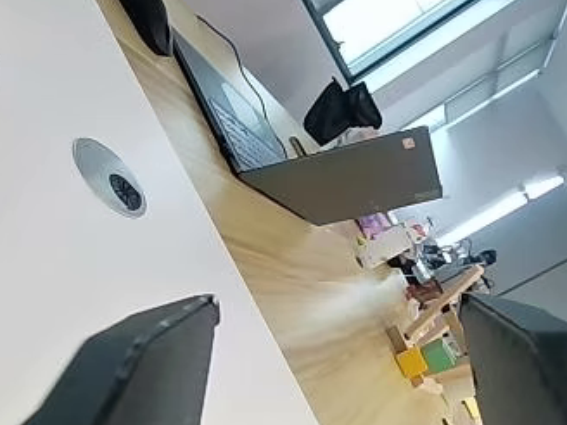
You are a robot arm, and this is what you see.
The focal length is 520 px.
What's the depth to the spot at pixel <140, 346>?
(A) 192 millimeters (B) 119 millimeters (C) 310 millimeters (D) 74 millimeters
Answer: D
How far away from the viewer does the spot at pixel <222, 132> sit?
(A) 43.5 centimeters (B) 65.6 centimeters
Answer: B
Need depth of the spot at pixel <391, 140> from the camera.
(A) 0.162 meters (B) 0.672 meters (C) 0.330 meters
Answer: B
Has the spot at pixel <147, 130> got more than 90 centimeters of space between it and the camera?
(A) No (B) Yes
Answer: A
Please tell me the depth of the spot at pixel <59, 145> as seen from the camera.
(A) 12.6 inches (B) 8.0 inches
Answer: A
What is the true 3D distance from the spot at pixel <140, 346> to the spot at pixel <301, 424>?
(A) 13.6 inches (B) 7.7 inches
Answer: A
